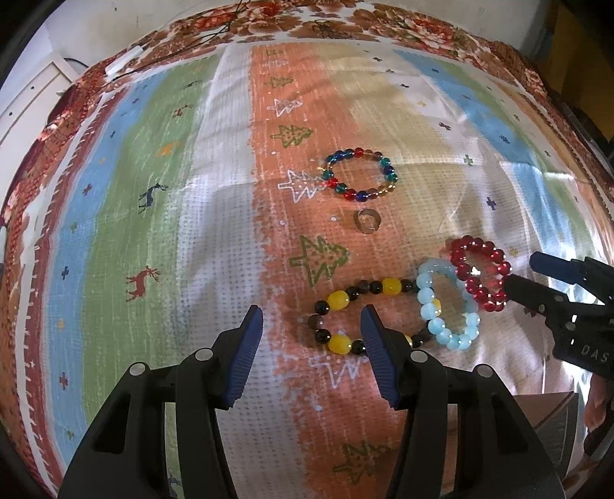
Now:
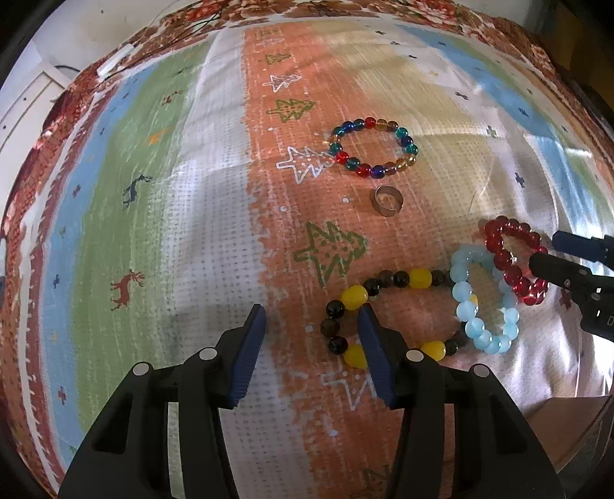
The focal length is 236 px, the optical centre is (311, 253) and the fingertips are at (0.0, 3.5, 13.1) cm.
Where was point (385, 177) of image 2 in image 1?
[367, 201]
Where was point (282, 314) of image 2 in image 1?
[278, 306]
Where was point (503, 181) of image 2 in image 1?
[473, 205]
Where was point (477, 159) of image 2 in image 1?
[450, 186]
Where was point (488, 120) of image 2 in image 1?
[467, 149]
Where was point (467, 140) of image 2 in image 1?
[443, 169]
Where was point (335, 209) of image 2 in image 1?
[324, 226]
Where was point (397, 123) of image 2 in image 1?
[382, 153]
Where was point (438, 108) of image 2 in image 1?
[421, 138]
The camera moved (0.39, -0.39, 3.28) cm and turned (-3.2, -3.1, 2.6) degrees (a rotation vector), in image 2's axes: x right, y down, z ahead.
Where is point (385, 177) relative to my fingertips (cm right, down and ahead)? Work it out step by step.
In image 1: (367, 201)
Lens distortion: small
With the camera's turn undone = (367, 201) rotated by (3.2, 3.1, -2.6) degrees = (379, 183)
Parallax in x = 379 − 385 = -6 px, too small to triangulate
Depth by eye ≈ 15.1 cm
Right of the camera ≈ 5.1 cm
Down from the camera ≈ -5.2 cm
Offset = (right, down, depth) − fingertips = (5.1, -5.2, 15.1) − (0.0, 3.5, 13.1) = (5.1, -8.7, 2.0) cm
Between the fingers? no
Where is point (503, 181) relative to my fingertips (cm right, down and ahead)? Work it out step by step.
In image 1: (473, 205)
Lens distortion: too large to triangulate
Depth by eye ≈ 14.4 cm
Right of the camera ≈ 16.3 cm
Down from the camera ≈ -6.1 cm
Offset = (right, down, depth) − fingertips = (16.3, -6.1, 14.4) − (0.0, 3.5, 13.1) = (16.3, -9.6, 1.3) cm
Between the fingers? no
